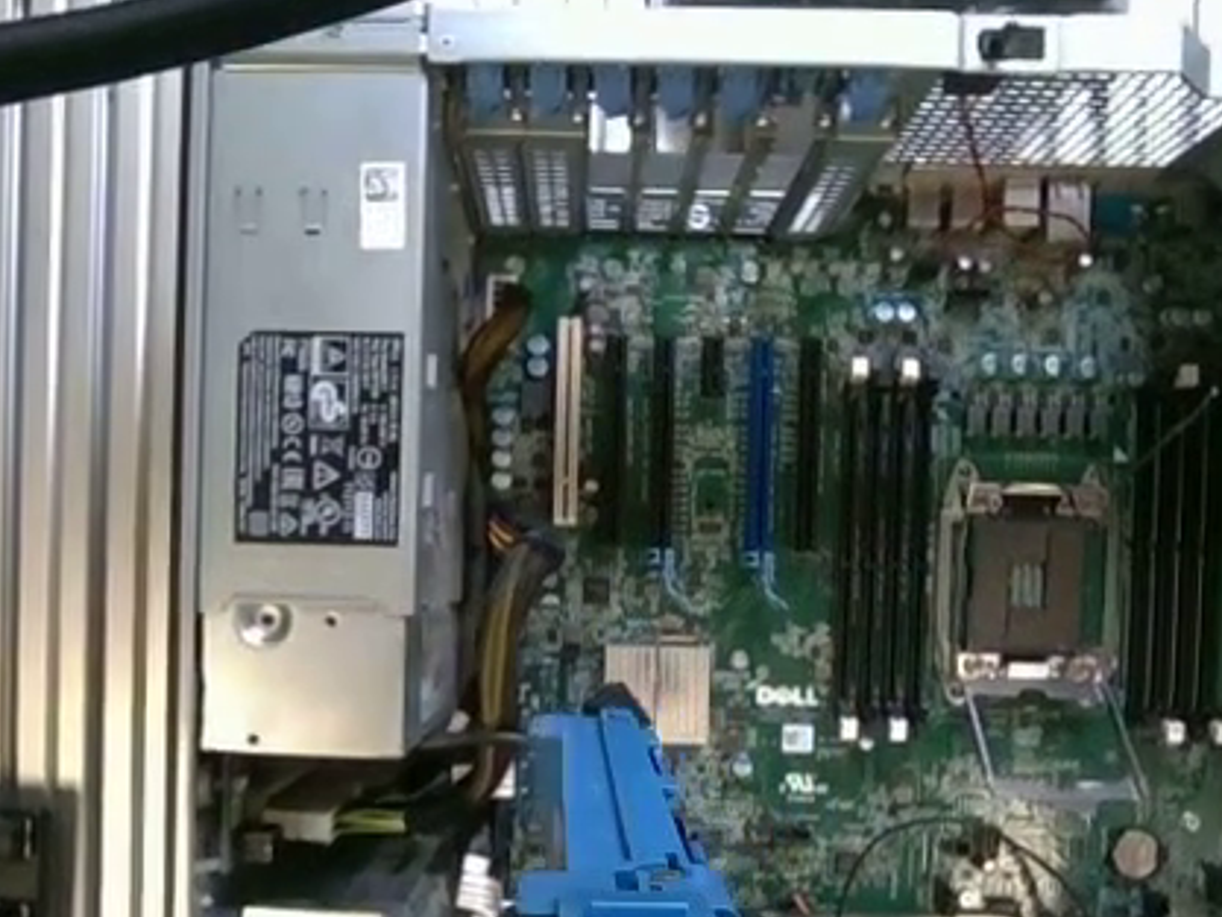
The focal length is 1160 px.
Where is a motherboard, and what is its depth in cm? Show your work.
Position in the image: (886, 493)
Edges: (865, 215), (892, 909)
Size in the image = √((892 − 865)² + (909 − 215)²) = 695 px
True size ≈ 29.8 cm
Distance = focal length × true size ÷ size in the image = 1160 × 29.8 ÷ 695 = 49.7 cm
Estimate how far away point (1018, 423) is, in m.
0.484
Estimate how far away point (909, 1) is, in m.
0.466
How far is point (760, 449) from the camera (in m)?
0.487
